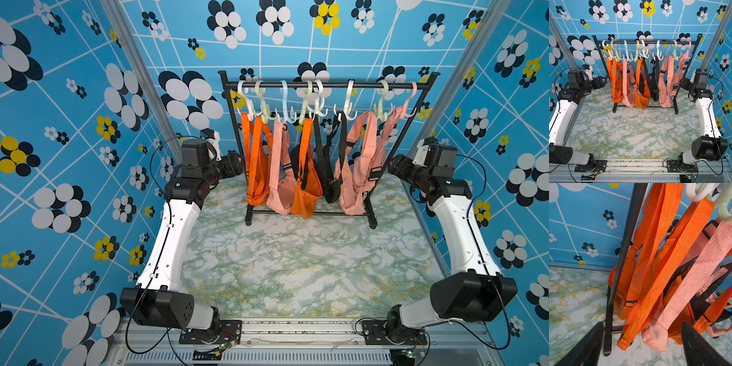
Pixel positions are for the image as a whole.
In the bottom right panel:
offset to the orange strap near [663, 262], gripper frame (inches; positive means right and down and forward) = +1.6, -0.7, +4.1
